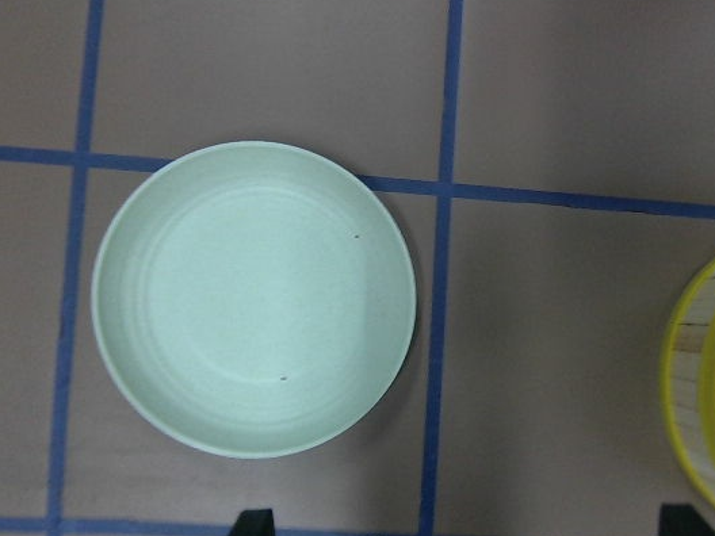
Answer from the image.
Measured left/right from the fingertips, the green plate near (255,290) sits 11.8cm left.
In the gripper's frame, the green plate near (255,290) sits relative to its pointing line, up or down, at 3.4cm up.
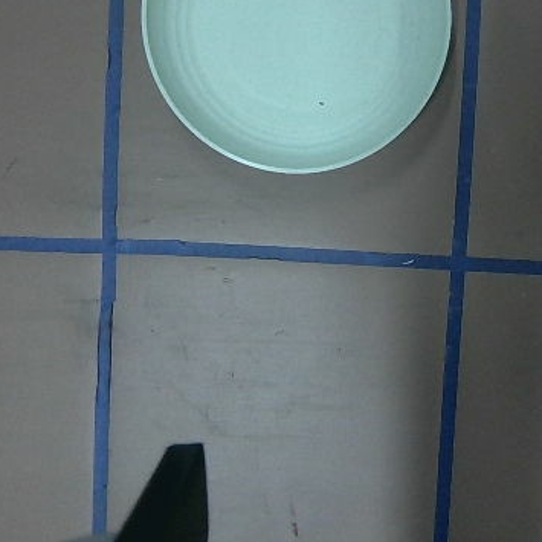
Measured left/right from the fingertips, the green plate near (295,2) sits 5.8cm left.
In the gripper's frame, the green plate near (295,2) sits relative to its pointing line, up or down, at 15.9cm up.
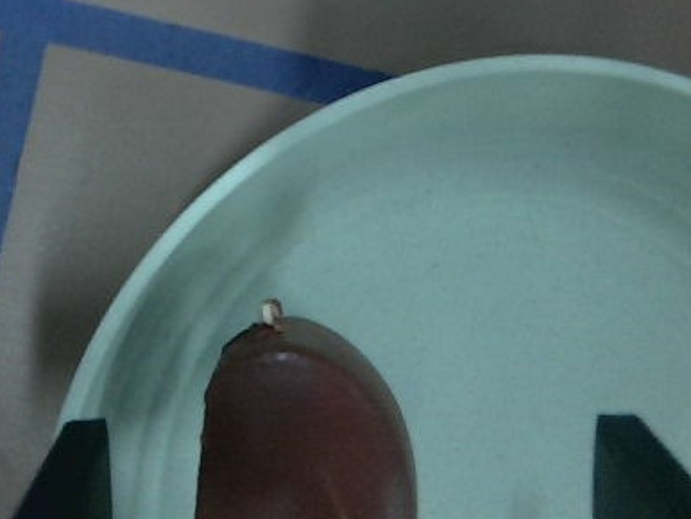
Measured left/right from the fingertips, the green plate near (554,242) sits 4.9cm right.
In the gripper's frame, the green plate near (554,242) sits relative to its pointing line, up or down, at 3.2cm up.
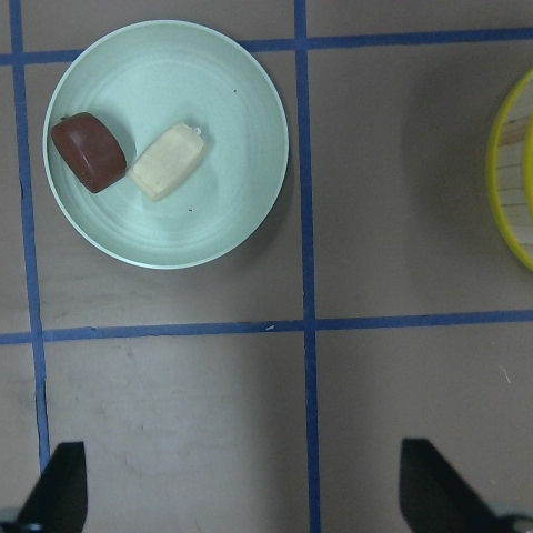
Measured left/right from the fingertips, the green plate near (156,74) sits 4.9cm left.
In the gripper's frame, the green plate near (156,74) sits relative to its pointing line, up or down, at 19.1cm up.
